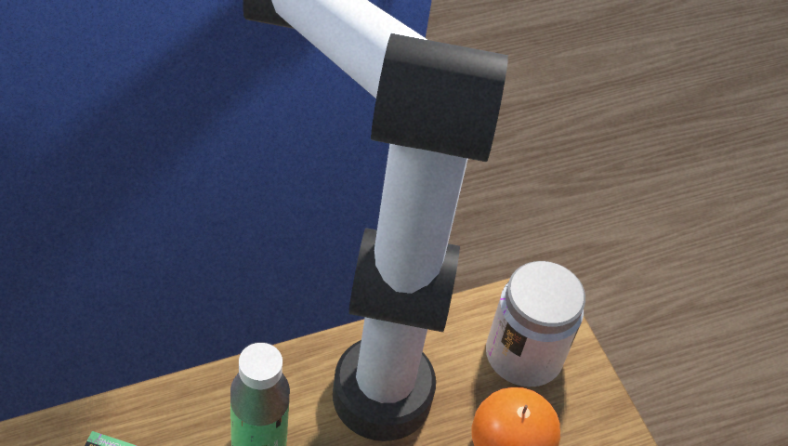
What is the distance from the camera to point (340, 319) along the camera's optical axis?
164.2cm

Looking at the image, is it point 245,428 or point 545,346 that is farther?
point 545,346

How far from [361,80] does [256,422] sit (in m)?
0.27

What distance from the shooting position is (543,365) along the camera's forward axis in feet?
3.07

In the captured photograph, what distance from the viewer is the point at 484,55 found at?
0.65m

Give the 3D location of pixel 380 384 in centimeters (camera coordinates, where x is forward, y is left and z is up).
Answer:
(88.5, 1.0, -12.3)

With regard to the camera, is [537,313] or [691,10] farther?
[691,10]

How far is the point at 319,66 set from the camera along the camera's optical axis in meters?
1.21

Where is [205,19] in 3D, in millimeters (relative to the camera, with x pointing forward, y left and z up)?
(1102, 179, 194)

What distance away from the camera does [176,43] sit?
1.11 m

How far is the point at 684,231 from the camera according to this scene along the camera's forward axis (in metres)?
1.87

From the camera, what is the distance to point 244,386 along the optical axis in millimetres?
810

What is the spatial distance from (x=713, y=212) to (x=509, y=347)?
106.8 centimetres

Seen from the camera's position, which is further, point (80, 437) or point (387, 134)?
point (80, 437)

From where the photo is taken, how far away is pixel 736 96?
2.07m

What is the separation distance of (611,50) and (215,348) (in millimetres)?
964

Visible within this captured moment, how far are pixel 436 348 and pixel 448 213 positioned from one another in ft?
0.93

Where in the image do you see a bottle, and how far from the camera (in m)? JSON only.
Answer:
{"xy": [259, 399], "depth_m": 0.812}
